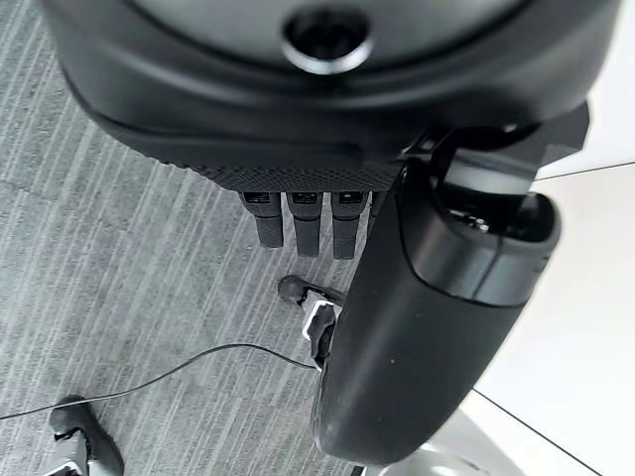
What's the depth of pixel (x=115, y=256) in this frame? About 58.8 cm.
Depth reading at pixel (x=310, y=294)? About 57.9 cm.
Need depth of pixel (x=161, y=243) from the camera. About 59.7 cm.
